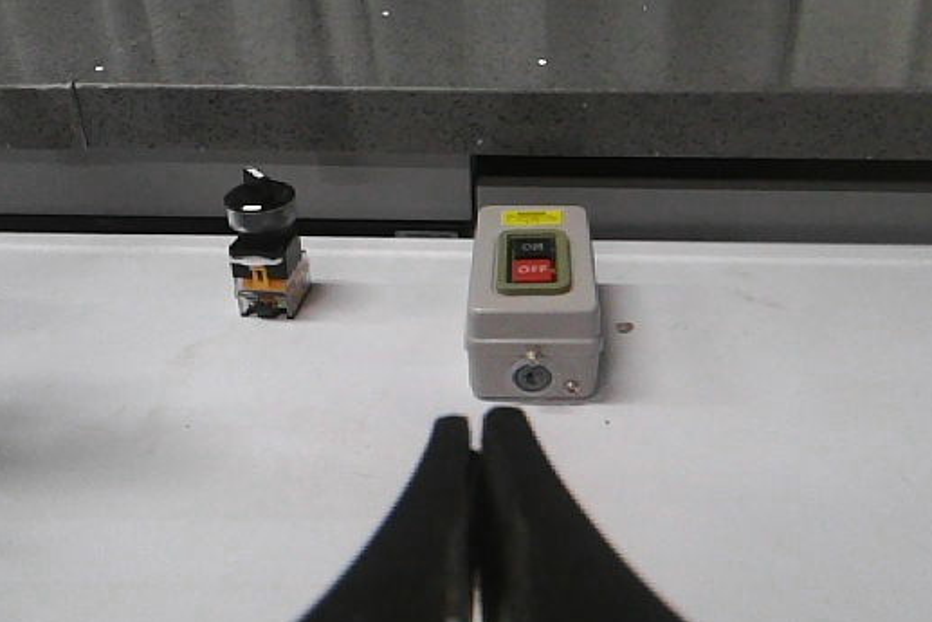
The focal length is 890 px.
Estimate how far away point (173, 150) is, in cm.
52.0
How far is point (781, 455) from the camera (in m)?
0.359
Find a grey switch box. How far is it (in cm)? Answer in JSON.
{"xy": [532, 338], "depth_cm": 37.4}
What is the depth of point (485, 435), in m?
0.104
